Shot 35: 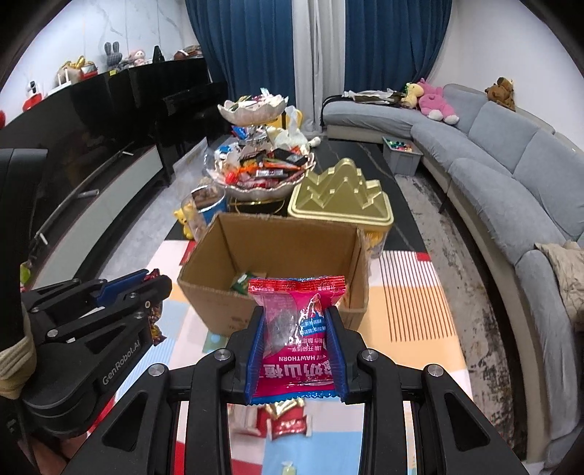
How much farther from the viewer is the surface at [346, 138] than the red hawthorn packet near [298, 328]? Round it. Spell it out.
One hundred fifty-seven centimetres.
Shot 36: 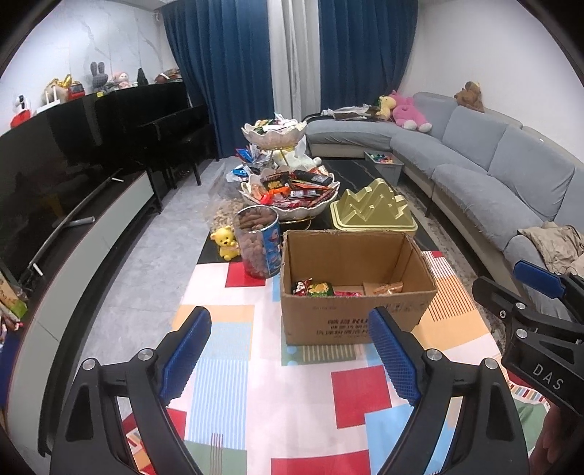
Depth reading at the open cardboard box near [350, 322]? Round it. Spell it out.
Thirty-two centimetres.
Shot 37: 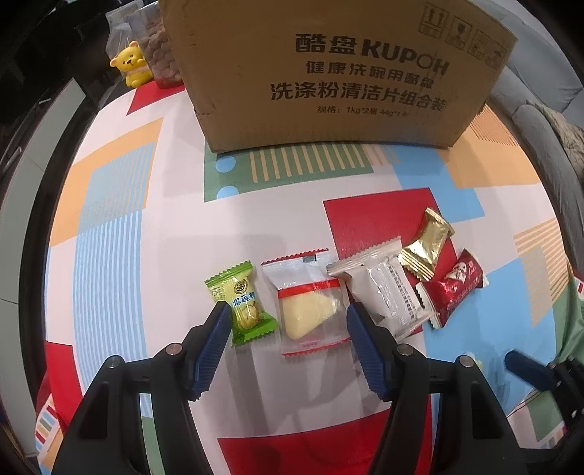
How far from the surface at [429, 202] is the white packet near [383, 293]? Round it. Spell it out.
Ten centimetres.
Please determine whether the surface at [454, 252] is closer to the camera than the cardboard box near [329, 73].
No.
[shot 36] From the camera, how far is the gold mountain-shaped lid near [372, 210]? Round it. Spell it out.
Forty-six centimetres.
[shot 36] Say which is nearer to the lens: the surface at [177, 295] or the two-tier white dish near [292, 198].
The two-tier white dish near [292, 198].
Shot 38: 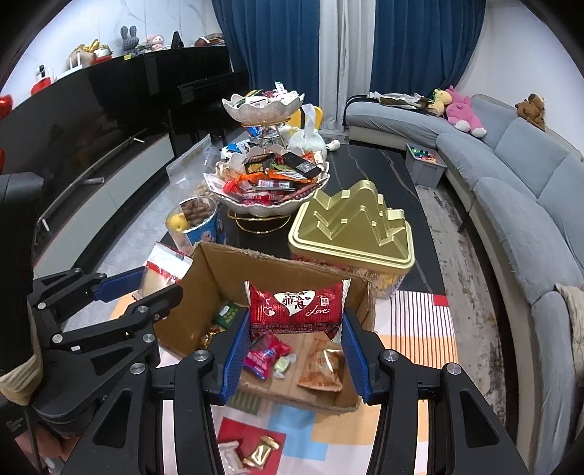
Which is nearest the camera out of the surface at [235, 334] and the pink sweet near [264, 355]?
The surface at [235, 334].
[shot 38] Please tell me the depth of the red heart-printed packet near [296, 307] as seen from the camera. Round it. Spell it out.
Eleven centimetres.
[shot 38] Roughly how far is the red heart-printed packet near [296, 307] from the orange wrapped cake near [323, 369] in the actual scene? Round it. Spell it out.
Twenty centimetres.
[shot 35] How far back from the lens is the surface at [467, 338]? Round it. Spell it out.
Sixty-six centimetres.
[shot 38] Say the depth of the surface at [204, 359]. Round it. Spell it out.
Seven centimetres.
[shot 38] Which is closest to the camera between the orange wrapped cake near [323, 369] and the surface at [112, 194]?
The orange wrapped cake near [323, 369].
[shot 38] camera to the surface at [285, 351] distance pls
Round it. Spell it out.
Thirty-one centimetres.
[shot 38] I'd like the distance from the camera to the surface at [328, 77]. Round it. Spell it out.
One hundred seventy-nine centimetres.
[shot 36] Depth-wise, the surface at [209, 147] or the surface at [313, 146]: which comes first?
The surface at [313, 146].
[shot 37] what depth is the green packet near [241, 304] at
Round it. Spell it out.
Twelve centimetres.
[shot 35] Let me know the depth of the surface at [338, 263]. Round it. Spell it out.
Thirty-eight centimetres.
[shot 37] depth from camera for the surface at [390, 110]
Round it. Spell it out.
Thirteen centimetres.
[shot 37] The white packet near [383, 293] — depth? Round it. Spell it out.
Eleven centimetres.
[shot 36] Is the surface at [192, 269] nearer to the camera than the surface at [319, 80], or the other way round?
The surface at [192, 269].
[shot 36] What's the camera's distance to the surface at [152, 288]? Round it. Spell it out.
One hundred two centimetres.
